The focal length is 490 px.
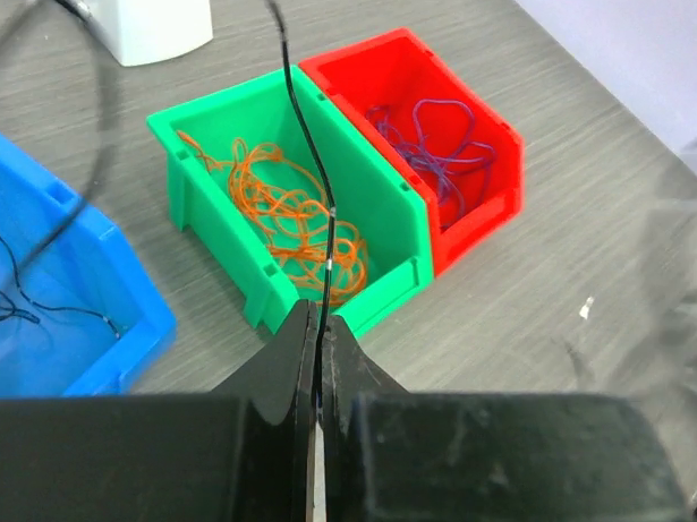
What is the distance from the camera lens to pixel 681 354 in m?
0.437

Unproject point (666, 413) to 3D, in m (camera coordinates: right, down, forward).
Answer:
(0.257, 0.124, 0.401)

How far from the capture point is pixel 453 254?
14.40 inches

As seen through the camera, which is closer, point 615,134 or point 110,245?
point 110,245

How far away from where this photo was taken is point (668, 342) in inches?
17.27

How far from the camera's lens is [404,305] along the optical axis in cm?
37.5

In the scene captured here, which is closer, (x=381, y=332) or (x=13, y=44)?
(x=381, y=332)

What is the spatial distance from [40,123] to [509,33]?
0.528 metres

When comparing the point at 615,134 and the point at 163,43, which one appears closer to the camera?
the point at 163,43

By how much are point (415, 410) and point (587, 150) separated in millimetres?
580

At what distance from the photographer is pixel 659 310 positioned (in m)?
0.454

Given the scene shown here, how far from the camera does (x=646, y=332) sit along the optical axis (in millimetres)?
437

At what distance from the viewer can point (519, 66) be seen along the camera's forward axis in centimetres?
58.0

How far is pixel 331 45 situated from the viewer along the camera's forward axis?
0.499m

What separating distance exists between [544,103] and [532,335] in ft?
0.968

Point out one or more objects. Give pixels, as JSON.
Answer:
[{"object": "black cable", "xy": [308, 137]}]

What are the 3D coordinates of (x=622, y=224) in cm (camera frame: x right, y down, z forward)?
(27.4, -3.6, 49.7)

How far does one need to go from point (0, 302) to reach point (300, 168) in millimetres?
220
